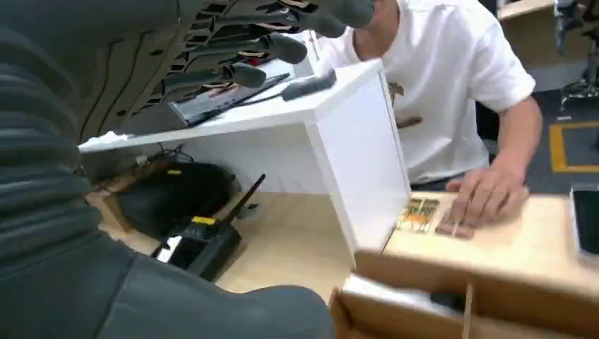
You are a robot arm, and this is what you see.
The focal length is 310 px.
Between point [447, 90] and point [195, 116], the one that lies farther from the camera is point [447, 90].
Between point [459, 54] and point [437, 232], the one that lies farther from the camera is point [459, 54].
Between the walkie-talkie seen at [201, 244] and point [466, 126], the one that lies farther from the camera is point [466, 126].
